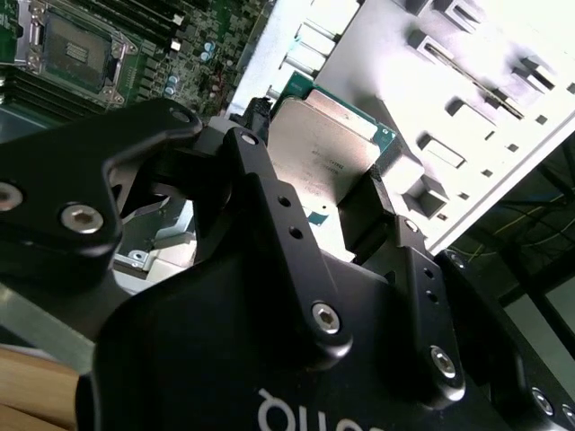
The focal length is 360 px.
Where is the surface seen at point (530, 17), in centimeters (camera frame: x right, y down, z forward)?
(23.3, -18.8, 33.5)

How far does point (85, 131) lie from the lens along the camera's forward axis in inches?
3.21

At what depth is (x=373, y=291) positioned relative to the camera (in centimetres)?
9.3

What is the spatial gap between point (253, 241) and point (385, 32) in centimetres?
33.0

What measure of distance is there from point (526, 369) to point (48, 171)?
121mm

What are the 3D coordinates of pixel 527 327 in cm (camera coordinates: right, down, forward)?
(113.9, 53.2, 165.5)

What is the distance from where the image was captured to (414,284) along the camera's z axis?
0.094 m

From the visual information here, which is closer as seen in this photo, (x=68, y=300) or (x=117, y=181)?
(x=68, y=300)

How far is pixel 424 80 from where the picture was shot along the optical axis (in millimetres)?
367

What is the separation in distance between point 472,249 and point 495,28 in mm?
1424

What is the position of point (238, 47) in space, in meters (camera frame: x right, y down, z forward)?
(-0.045, -0.159, 0.337)

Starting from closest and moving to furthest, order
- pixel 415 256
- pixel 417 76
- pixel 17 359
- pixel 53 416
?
1. pixel 415 256
2. pixel 417 76
3. pixel 17 359
4. pixel 53 416

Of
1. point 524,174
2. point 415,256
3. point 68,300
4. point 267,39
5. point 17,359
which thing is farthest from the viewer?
point 17,359

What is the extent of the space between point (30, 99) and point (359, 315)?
425 mm

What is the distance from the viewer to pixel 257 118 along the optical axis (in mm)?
134

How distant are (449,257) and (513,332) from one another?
30 mm

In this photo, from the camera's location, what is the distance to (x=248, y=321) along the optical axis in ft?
0.226

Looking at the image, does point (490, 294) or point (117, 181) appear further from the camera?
point (490, 294)

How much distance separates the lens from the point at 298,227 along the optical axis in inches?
3.36

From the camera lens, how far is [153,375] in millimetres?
53

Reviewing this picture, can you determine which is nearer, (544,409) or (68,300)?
(68,300)

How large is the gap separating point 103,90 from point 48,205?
1.162 feet

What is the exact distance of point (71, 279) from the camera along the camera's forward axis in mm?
62
